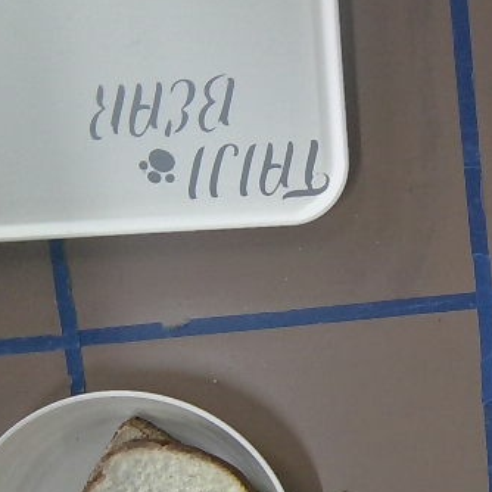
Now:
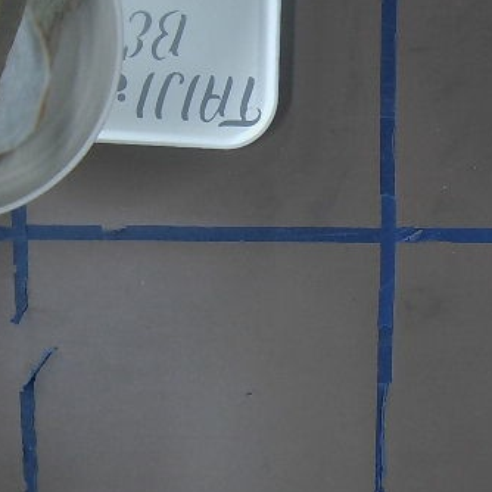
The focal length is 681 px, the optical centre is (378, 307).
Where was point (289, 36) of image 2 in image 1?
[352, 88]
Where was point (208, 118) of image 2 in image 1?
[270, 191]
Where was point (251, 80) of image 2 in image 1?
[314, 143]
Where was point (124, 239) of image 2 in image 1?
[189, 335]
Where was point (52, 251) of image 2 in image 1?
[109, 356]
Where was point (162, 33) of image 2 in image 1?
[209, 101]
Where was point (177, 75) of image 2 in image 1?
[230, 147]
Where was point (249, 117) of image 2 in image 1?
[316, 184]
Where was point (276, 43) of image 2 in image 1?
[339, 98]
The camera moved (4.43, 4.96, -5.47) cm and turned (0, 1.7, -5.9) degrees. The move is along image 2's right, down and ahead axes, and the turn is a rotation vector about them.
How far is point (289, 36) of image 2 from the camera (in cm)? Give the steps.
Match in image 1: (352, 88)
Lens distortion: small
Corrected for the turn = (352, 88) rotated by (0, -1.7, 5.9) degrees = (354, 85)
Parallax in x = 354 - 289 = 65 px
Pixels from centre = 354 - 378 = -24 px
Depth = (focal length * move right - pixels from centre * move ahead) / parallax = (681 * 4.43 - (-24) * (-5.47)) / 65 = (3016.83 - 131.28) / 65 = 2885.55 / 65 = 44.4 cm
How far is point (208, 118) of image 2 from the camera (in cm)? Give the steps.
Match in image 1: (270, 191)
Lens distortion: small
Corrected for the turn = (270, 191) rotated by (0, -1.7, 5.9) degrees = (262, 179)
Parallax in y = 179 - 118 = 61 px
Pixels from centre = 179 - 307 = -128 px
Depth = (focal length * move down - pixels from centre * move ahead) / parallax = (681 * 4.96 - (-128) * (-5.47)) / 61 = (3377.76 - 700.16) / 61 = 2677.6 / 61 = 43.9 cm
